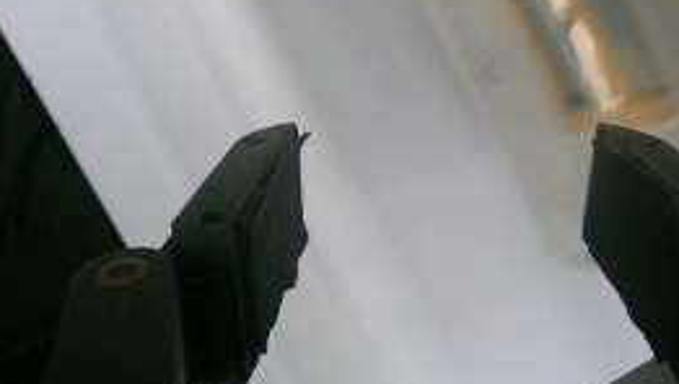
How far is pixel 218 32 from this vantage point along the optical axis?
402 millimetres

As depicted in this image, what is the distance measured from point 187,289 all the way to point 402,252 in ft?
1.14

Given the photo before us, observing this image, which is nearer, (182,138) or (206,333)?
(206,333)

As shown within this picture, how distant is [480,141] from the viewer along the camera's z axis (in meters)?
0.41

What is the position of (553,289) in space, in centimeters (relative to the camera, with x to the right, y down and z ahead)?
(16.2, 7.4, 41.7)

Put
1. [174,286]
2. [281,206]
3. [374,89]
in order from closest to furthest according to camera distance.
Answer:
[174,286]
[281,206]
[374,89]

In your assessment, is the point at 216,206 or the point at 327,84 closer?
the point at 216,206

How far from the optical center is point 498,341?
42.2 cm

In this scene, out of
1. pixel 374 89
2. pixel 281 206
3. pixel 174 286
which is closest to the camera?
pixel 174 286

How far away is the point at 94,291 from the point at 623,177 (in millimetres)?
80

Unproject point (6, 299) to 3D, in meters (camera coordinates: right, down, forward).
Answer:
(-0.260, 0.083, 0.477)

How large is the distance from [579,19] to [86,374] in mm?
373

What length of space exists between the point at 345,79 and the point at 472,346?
220mm

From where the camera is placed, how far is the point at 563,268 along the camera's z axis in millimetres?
415

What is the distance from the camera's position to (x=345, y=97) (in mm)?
406

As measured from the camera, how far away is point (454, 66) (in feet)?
1.32

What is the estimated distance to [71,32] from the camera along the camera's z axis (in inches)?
15.88

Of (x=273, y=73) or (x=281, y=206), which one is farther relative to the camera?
(x=273, y=73)

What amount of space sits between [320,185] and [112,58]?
169mm

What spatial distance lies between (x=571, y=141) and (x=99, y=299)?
39.4 cm

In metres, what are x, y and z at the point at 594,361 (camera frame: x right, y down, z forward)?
(0.197, 0.131, 0.423)

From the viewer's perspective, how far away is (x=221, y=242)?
0.248 ft

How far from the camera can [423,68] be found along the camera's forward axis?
1.320 feet
